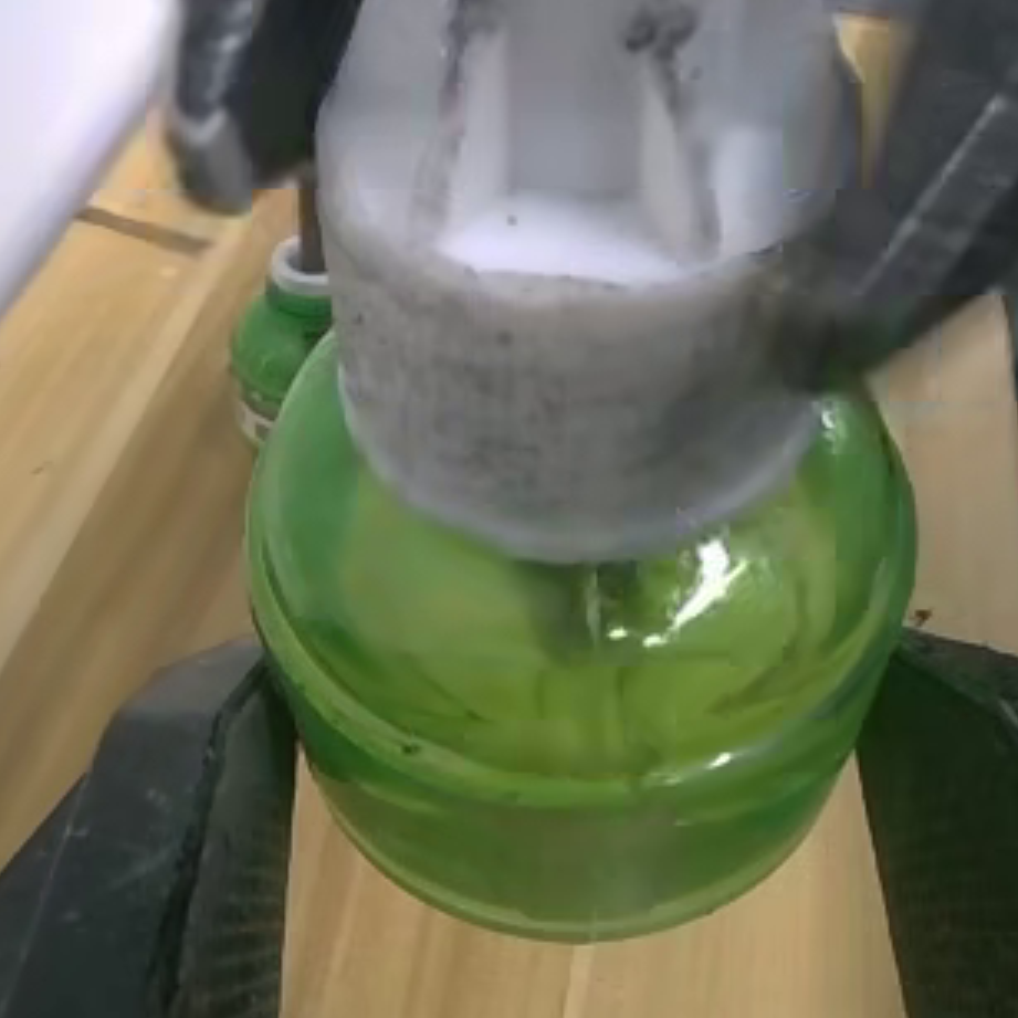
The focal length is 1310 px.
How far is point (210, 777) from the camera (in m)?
0.073
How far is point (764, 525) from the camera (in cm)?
7.3
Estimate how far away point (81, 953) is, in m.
0.061
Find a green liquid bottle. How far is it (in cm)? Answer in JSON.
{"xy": [572, 674], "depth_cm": 7.3}
